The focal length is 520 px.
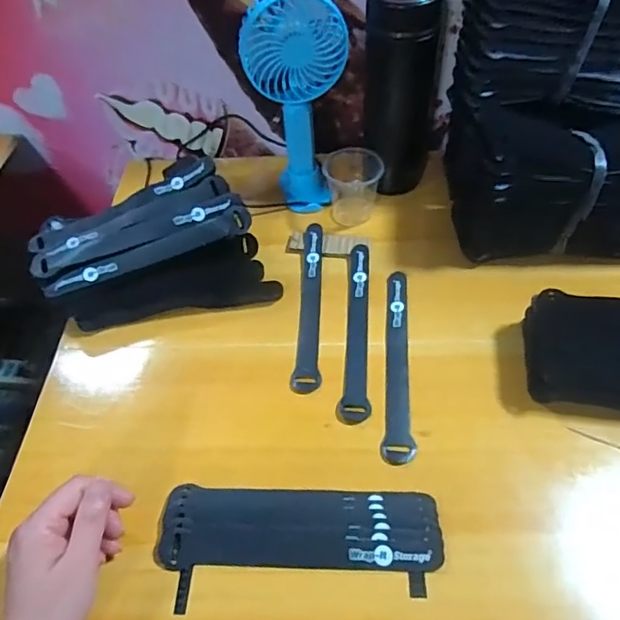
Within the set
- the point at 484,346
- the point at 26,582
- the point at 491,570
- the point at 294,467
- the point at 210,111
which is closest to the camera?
the point at 26,582

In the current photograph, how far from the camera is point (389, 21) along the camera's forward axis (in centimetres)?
51.1

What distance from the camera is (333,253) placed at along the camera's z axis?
55.7cm

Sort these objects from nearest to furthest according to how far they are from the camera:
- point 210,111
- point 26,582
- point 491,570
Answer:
point 26,582 < point 491,570 < point 210,111

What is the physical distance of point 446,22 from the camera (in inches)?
23.28

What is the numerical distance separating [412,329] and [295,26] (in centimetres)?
31.7

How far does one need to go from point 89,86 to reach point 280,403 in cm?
51.8

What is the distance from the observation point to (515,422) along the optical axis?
1.388 ft

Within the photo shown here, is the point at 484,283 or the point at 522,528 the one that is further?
the point at 484,283

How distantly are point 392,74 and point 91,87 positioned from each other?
0.405 metres

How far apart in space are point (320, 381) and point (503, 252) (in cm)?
23.9

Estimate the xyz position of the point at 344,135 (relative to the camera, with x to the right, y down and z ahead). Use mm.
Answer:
(46, -235, 695)

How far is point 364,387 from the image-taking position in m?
0.452

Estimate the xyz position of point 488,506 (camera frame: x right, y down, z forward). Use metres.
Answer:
(0.133, 0.146, 0.385)

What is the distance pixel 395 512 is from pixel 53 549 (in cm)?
23.2

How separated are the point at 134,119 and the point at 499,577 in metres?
0.675

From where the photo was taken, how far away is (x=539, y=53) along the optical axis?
50.8cm

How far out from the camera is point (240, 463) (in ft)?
1.387

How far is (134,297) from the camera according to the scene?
1.769 ft

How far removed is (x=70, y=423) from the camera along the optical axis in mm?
442

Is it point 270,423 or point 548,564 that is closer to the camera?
point 548,564

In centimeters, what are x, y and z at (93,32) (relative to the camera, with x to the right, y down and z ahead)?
(-26.6, -34.1, 63.5)

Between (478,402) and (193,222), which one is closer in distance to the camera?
(478,402)
